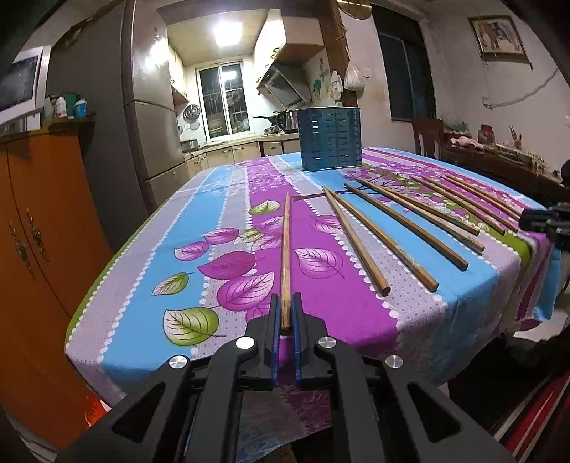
Operator: Tell me the distance between the surface at (383, 67) and the blue slotted holder seen at (330, 140). (Unit: cm) Round it.
Robot: The distance separating the surface at (383, 67) and the blue slotted holder seen at (330, 140) is roughly 173 centimeters.
Operator: Verify: the blue slotted holder seen at (330, 140) has smaller depth from the camera than the surface at (207, 166). Yes or no?
Robot: Yes
Operator: How far into the scene is the surface at (203, 222), counting from the camera in cm? Round it.
Robot: The estimated depth of the surface at (203, 222) from the camera is 28 centimeters.
Operator: Distance of the surface at (181, 74) from the lens in cm? Round it.
Robot: From the lens, the surface at (181, 74) is about 221 centimeters away.
